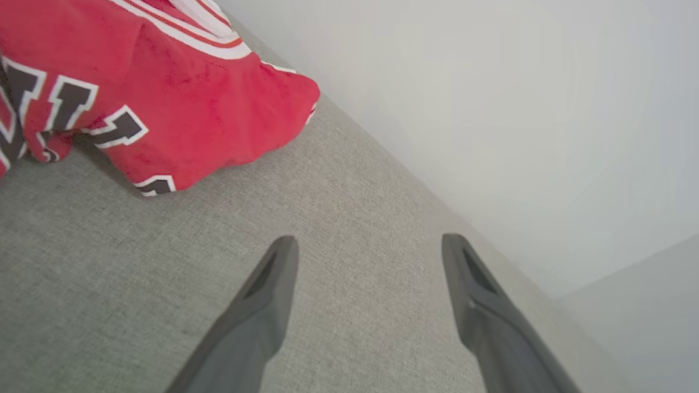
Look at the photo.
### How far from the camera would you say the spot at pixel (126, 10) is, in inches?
It's about 6.3 inches away.

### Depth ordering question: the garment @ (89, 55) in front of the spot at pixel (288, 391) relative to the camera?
Yes

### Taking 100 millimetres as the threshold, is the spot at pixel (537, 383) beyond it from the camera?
No

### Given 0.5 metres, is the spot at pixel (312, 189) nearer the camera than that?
Yes

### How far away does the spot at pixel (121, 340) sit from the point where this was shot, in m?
0.151 metres from the camera.

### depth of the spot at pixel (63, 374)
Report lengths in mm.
Maybe 135 millimetres.

